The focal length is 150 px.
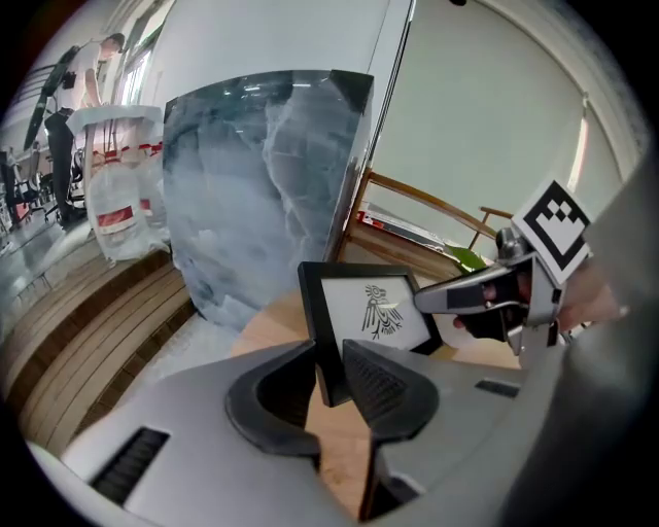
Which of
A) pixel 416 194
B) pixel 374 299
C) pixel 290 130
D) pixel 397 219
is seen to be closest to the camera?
pixel 374 299

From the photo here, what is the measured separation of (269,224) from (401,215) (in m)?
0.809

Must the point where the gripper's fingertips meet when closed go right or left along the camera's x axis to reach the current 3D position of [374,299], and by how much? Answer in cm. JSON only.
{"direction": "right", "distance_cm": 3.4}

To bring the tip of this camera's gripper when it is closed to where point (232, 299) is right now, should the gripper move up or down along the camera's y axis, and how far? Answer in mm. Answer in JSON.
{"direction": "down", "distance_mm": 55}

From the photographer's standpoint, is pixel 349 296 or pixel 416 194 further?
pixel 416 194

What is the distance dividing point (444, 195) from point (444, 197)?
0.042ft

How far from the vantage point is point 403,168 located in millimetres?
763

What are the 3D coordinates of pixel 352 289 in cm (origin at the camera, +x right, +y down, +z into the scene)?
(2.1, 2.2, 13.4)

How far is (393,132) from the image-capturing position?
2.233ft

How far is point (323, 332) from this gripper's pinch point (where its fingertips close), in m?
0.012

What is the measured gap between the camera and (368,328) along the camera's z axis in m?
0.124

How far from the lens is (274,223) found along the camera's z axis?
277 millimetres

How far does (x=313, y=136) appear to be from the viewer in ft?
0.624

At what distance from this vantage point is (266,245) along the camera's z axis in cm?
30.6

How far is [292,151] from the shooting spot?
8.15 inches

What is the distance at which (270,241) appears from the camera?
0.979 feet

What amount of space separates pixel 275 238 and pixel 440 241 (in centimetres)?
104.9

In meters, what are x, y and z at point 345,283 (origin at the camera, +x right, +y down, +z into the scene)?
(0.014, 0.017, 0.134)

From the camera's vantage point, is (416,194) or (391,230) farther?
(391,230)

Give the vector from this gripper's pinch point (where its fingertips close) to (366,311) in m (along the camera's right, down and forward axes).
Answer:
(0.024, -0.012, 0.020)

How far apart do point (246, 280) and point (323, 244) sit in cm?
23.8

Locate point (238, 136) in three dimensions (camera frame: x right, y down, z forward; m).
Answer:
(-0.159, -0.226, 0.205)

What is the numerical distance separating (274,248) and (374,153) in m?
0.835

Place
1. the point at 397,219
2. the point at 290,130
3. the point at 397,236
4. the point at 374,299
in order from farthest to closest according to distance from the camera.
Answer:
the point at 397,219
the point at 397,236
the point at 290,130
the point at 374,299

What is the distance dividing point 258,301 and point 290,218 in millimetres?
261

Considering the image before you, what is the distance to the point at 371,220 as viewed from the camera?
0.898 meters

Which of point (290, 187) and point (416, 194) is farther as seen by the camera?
point (416, 194)
